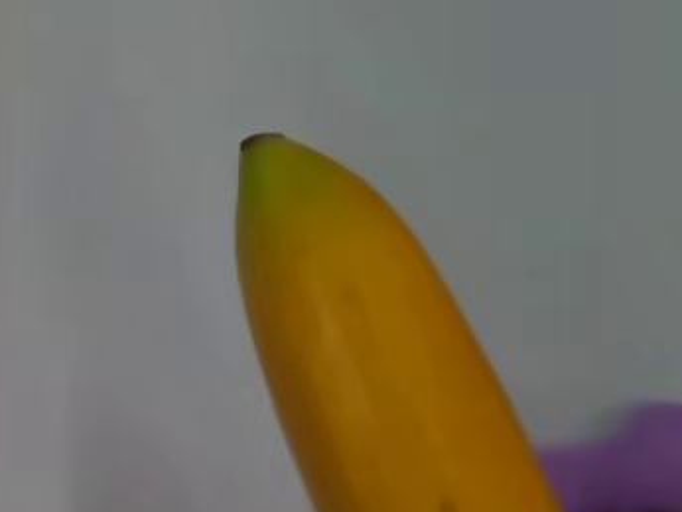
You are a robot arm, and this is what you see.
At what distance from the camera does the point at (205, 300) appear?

14.7 in.

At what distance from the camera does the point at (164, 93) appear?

16.1 in.

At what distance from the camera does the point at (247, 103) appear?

16.5 in.

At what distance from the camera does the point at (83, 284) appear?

14.2 in.

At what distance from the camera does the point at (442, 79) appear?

18.1 in.

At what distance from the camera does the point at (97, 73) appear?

15.9 in.

